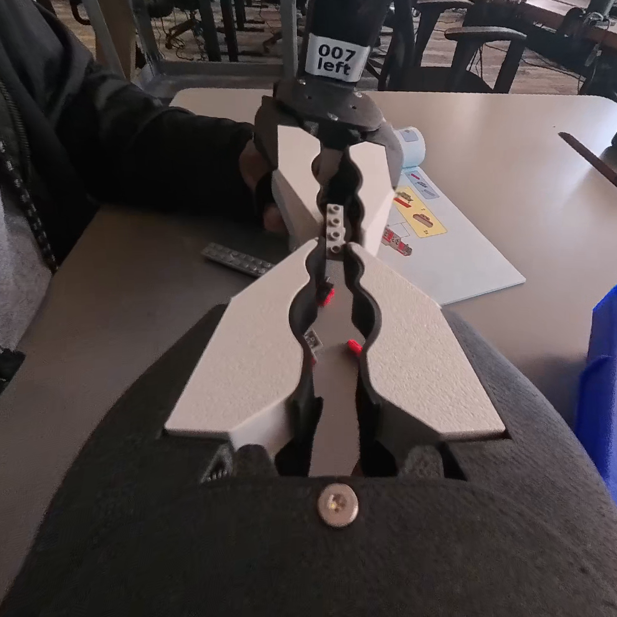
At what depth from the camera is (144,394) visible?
2.98 inches

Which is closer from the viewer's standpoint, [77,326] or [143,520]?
[143,520]

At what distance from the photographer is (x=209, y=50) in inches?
85.64

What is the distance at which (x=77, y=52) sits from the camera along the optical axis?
0.31 meters

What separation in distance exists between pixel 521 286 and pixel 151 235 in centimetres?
33.5

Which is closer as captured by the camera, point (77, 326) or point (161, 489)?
point (161, 489)

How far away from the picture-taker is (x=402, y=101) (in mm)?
511

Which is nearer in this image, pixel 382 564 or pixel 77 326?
pixel 382 564

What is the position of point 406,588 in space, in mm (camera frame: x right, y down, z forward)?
(13, 35, 46)

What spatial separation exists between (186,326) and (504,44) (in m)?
5.28

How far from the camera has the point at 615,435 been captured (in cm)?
15.1

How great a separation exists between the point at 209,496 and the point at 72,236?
1.126 feet

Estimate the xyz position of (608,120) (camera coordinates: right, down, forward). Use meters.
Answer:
(0.485, -0.306, 0.469)

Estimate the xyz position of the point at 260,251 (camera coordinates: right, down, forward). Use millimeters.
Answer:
(-42, -54, 305)

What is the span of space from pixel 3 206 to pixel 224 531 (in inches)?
11.13

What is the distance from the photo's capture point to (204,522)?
0.05 metres

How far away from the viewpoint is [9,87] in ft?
0.79

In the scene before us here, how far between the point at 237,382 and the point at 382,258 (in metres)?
0.24

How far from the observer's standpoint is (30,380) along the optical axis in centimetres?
23.9

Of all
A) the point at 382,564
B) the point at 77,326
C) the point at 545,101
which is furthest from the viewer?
the point at 545,101

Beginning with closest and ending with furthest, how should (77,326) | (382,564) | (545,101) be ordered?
(382,564) < (77,326) < (545,101)

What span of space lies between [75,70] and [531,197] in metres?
0.48

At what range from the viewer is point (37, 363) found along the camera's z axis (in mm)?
246
